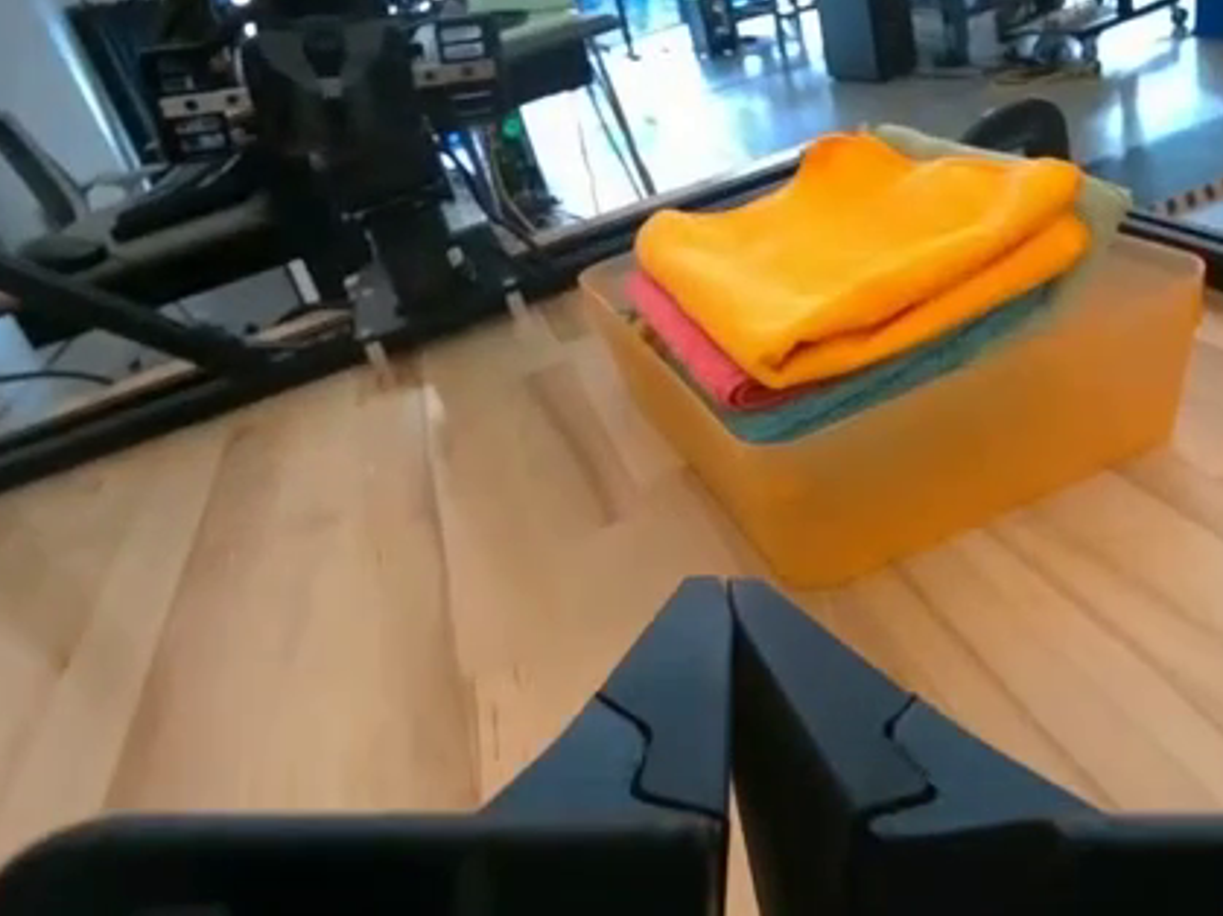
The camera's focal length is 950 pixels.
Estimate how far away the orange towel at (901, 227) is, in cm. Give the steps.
True span ≈ 14.8 cm
Opposite edges: (698, 320), (1049, 161)
Span in pixels = √((1049 - 698)² + (320 - 161)²) = 385 px
Distance = focal length · true span / span in pixels = 950 · 14.8 / 385 = 36.5 cm
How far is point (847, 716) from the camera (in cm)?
7.2
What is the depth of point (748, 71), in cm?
501.1
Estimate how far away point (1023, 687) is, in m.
0.279
